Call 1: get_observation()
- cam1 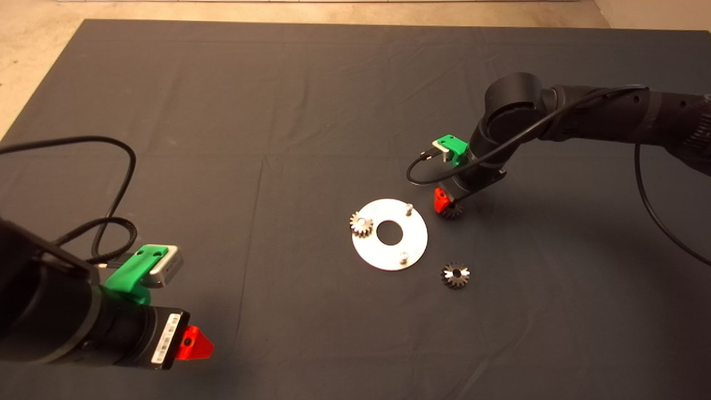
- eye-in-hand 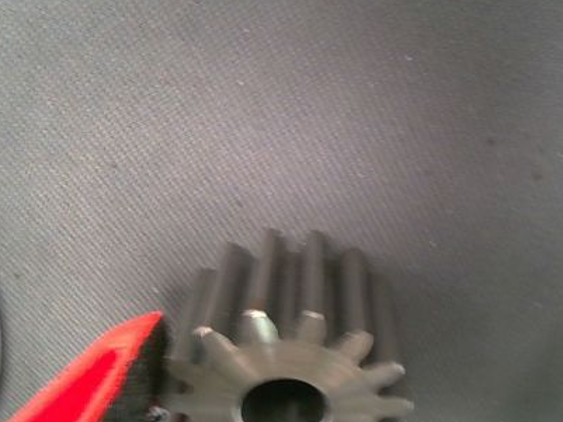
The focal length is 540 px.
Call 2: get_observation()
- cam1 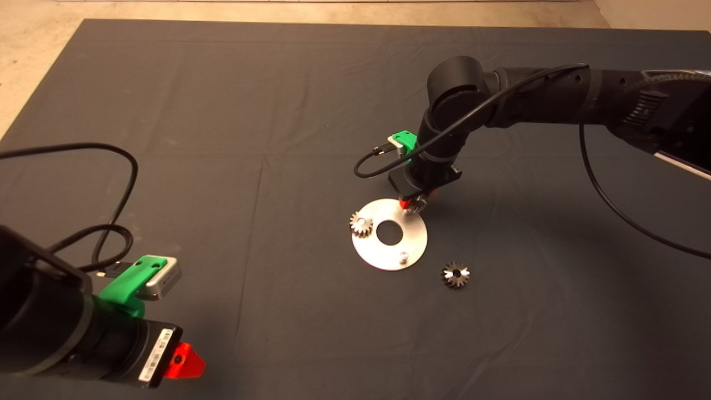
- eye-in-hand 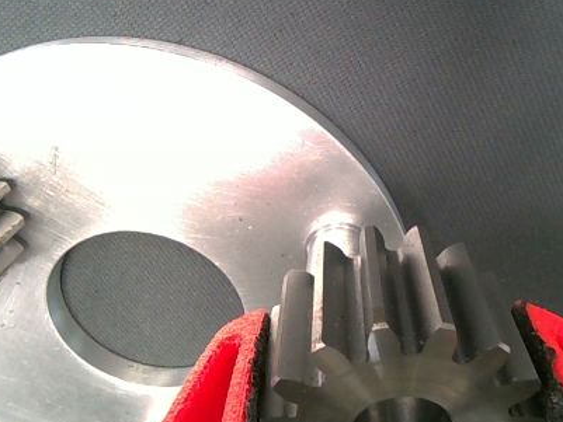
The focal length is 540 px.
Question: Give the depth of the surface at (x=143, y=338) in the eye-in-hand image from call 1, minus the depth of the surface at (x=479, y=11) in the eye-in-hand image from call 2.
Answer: -0.020 metres

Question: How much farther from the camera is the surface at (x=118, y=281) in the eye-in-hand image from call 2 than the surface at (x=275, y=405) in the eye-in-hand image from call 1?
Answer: 0.058 metres

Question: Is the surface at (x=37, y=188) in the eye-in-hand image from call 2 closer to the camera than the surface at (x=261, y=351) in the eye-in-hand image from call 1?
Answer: nope

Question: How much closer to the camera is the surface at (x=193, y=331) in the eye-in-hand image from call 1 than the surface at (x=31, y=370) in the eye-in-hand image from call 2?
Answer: 0.072 metres

